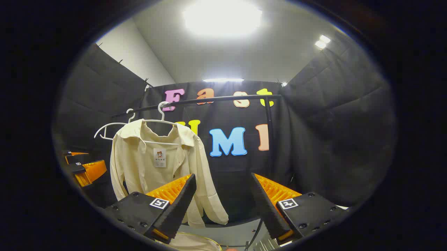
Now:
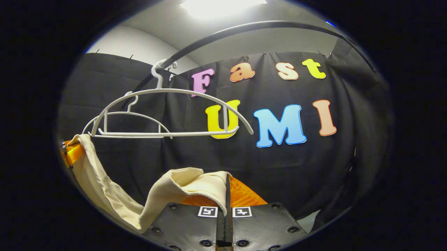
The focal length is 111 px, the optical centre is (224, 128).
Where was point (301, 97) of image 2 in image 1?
[247, 121]
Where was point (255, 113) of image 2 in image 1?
[210, 131]
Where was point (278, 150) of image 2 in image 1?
[226, 159]
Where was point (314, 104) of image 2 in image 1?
[256, 127]
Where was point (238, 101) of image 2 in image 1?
[198, 121]
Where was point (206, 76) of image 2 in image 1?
[177, 94]
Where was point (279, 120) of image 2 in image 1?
[227, 138]
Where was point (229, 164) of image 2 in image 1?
hidden
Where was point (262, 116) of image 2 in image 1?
[215, 134]
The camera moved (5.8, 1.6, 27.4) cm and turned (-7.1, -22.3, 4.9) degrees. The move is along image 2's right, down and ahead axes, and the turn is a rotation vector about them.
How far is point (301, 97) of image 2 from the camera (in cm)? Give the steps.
Match in image 1: (247, 121)
Lens distortion: too large to triangulate
Depth by eye ~ 65.2 cm
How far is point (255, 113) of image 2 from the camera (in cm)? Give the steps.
Match in image 1: (210, 131)
Lens distortion: small
With the camera's turn undone = (210, 131) rotated by (7.1, 22.3, -4.9) degrees = (254, 116)
Parallax in y = 116 - 113 = 3 px, too small to triangulate
Depth by eye ~ 75.7 cm
